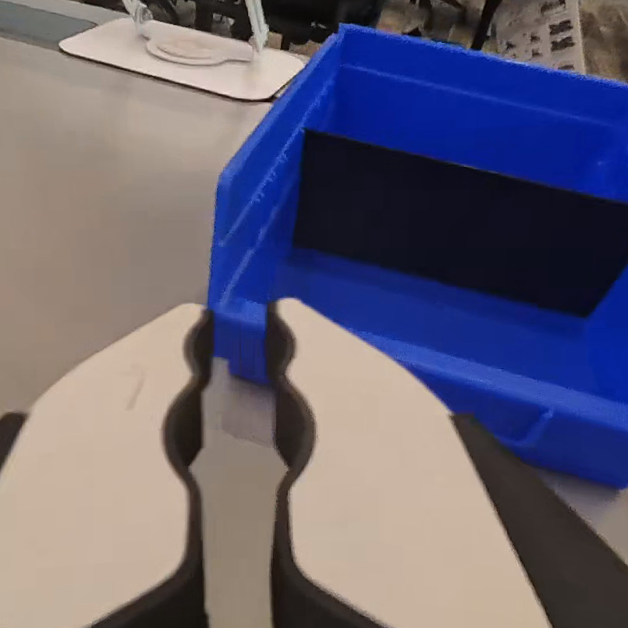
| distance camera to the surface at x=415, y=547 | 74 mm |
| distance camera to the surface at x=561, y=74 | 457 mm |
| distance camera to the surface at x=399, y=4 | 4253 mm |
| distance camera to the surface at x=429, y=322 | 366 mm |
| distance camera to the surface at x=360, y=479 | 83 mm |
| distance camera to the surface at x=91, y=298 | 325 mm |
